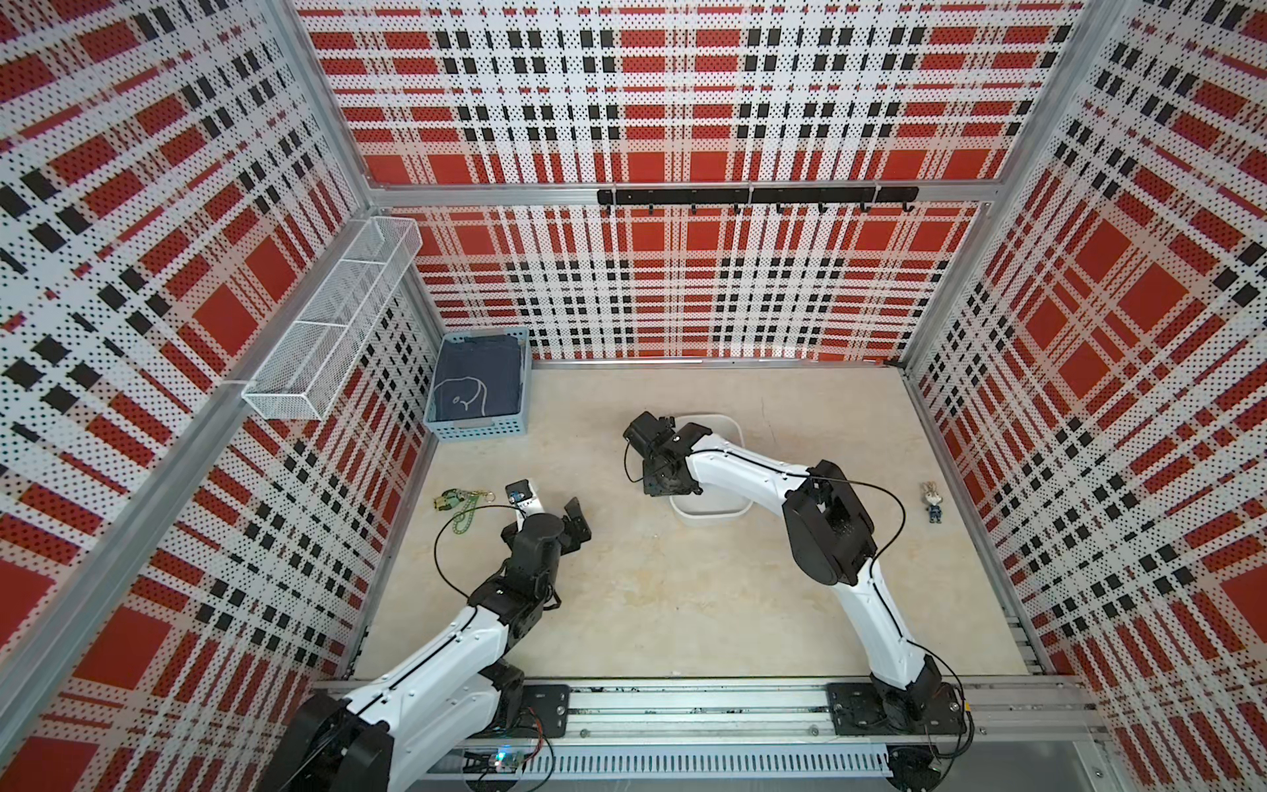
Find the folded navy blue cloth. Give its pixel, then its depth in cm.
(476, 378), 109.6 cm
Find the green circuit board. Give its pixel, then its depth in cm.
(509, 761), 69.8 cm
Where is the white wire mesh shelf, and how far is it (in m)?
(305, 373), 0.702 m
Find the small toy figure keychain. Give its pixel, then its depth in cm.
(931, 497), 96.4 cm
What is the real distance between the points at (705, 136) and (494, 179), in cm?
40.0
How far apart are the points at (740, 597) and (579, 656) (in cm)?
29.6
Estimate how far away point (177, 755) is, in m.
0.562
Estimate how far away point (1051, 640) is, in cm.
83.6
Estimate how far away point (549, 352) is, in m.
1.271
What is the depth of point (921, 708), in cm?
64.0
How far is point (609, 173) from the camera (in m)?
0.905
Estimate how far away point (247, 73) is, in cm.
67.0
